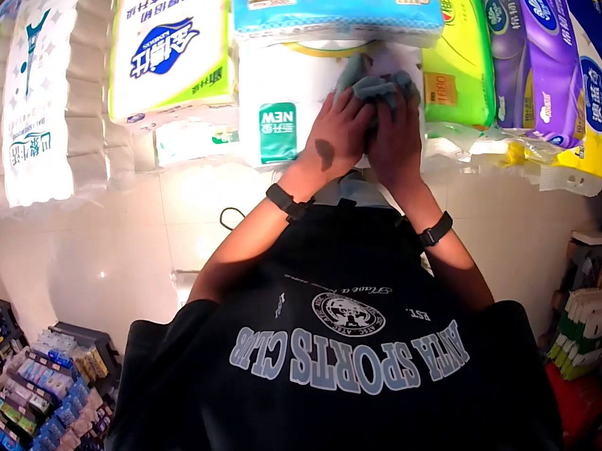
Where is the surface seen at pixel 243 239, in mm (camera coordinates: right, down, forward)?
(-80, 19, 402)

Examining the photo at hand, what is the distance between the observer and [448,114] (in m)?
0.451

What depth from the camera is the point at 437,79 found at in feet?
1.417

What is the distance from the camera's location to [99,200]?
575mm

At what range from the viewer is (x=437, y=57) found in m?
0.422

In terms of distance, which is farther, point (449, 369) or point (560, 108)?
point (560, 108)

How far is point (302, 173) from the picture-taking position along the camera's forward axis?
16.07 inches

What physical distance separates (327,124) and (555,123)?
38.4 centimetres

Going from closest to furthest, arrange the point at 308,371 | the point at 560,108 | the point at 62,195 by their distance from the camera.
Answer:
the point at 308,371
the point at 560,108
the point at 62,195

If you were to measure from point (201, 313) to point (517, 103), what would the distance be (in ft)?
1.911

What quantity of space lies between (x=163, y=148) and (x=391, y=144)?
2.408 feet

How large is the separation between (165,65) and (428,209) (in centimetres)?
49.7

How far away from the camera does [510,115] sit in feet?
1.288

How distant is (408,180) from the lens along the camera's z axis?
0.414 meters

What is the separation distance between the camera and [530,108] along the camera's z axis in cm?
32.8

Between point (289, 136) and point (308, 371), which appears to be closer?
point (308, 371)

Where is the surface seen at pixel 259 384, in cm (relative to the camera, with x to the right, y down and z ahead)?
(-3.3, 12.4, 20.1)

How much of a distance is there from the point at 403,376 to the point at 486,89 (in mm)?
521

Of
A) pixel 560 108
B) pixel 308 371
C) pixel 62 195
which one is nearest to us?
pixel 308 371

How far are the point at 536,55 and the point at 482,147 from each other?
17.19 inches

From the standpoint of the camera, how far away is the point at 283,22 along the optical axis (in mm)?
342

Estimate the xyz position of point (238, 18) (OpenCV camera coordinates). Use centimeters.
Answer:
(-9.0, -30.2, 33.7)

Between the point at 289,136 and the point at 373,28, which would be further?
the point at 289,136
